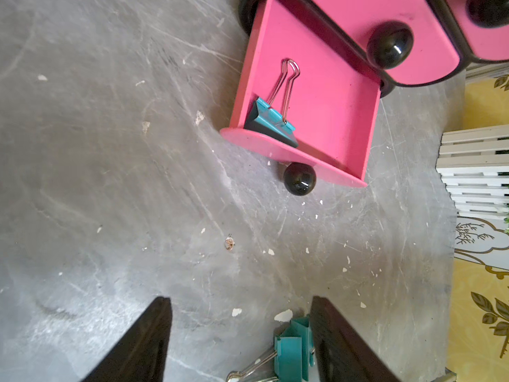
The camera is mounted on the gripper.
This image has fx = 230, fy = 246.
(1) To nudge the black knob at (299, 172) with the gripper, which way should the gripper head, left or right, from the camera's view?
Solution: Right
(2) If the camera were rotated 180 degrees about its viewing axis, would the black knob appear to the left of the gripper?
Solution: Yes
